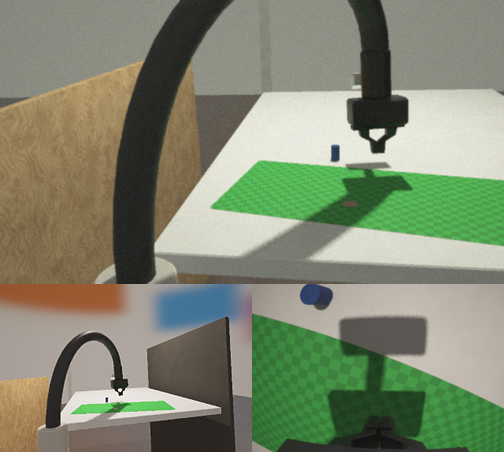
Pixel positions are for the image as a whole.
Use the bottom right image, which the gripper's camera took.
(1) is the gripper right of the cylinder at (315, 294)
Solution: Yes
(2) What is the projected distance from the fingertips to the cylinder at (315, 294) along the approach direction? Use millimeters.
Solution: Approx. 7 millimeters
